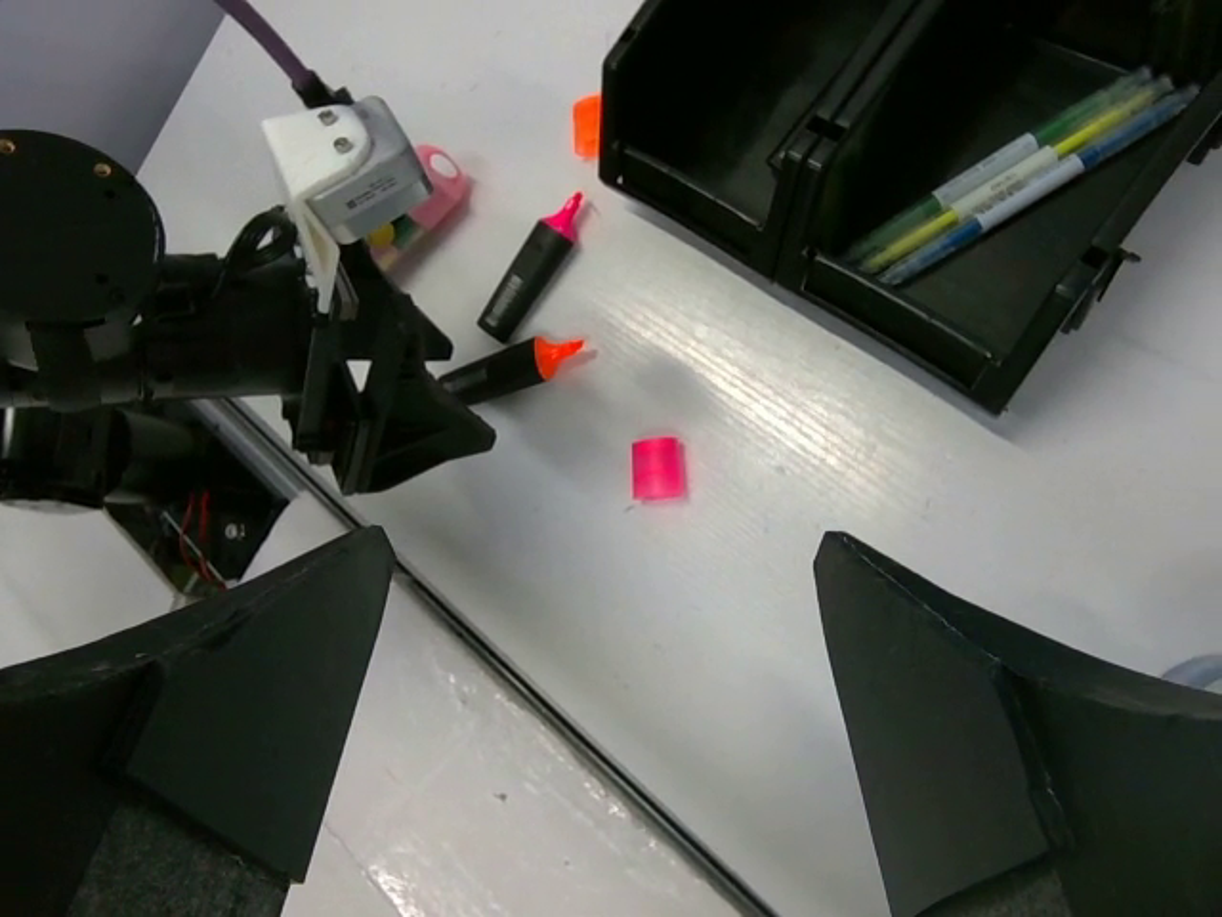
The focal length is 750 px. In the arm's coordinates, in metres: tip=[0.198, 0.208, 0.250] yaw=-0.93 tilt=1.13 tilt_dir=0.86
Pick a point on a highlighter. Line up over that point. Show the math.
Highlighter: pixel (548, 243)
Where the gripper would land: (821, 587)
Offset right in the image ≈ -0.142 m
Offset up in the image ≈ 0.197 m
Image right, in the arm's axes = (cos(yaw), sin(yaw)) = (cos(-0.93), sin(-0.93)) = (0.598, -0.802)
Image up, in the arm's axes = (-sin(yaw), cos(yaw)) = (0.802, 0.598)
Move = offset right × image right + offset up × image up = -0.142 × (0.598, -0.802) + 0.197 × (0.802, 0.598) = (0.073, 0.232) m
Goal = tip + move = (0.198, 0.208) + (0.073, 0.232) = (0.271, 0.440) m
Length of the move = √(0.073² + 0.232²) = 0.243 m
Lined up already (within 0.02 m)? 0.243 ≥ 0.02, so no
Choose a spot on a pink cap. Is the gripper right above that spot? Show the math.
Pink cap: pixel (659, 472)
Where the gripper would land: (821, 587)
Offset right in the image ≈ -0.077 m
Offset up in the image ≈ 0.059 m
Image right, in the arm's axes = (cos(yaw), sin(yaw)) = (cos(-0.93), sin(-0.93)) = (0.598, -0.802)
Image up, in the arm's axes = (-sin(yaw), cos(yaw)) = (0.802, 0.598)
Move = offset right × image right + offset up × image up = -0.077 × (0.598, -0.802) + 0.059 × (0.802, 0.598) = (0.001, 0.097) m
Goal = tip + move = (0.198, 0.208) + (0.001, 0.097) = (0.199, 0.305) m
Length of the move = √(0.001² + 0.097²) = 0.097 m
Lined up (within 0.02 m)? 0.097 ≥ 0.02, so no
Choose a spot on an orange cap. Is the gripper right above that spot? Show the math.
Orange cap: pixel (548, 354)
Where the gripper would land: (821, 587)
Offset right in the image ≈ -0.142 m
Offset up in the image ≈ 0.131 m
Image right, in the arm's axes = (cos(yaw), sin(yaw)) = (cos(-0.93), sin(-0.93)) = (0.598, -0.802)
Image up, in the arm's axes = (-sin(yaw), cos(yaw)) = (0.802, 0.598)
Move = offset right × image right + offset up × image up = -0.142 × (0.598, -0.802) + 0.131 × (0.802, 0.598) = (0.020, 0.192) m
Goal = tip + move = (0.198, 0.208) + (0.020, 0.192) = (0.218, 0.400) m
Length of the move = √(0.020² + 0.192²) = 0.193 m
Lined up (within 0.02 m)? 0.193 ≥ 0.02, so no
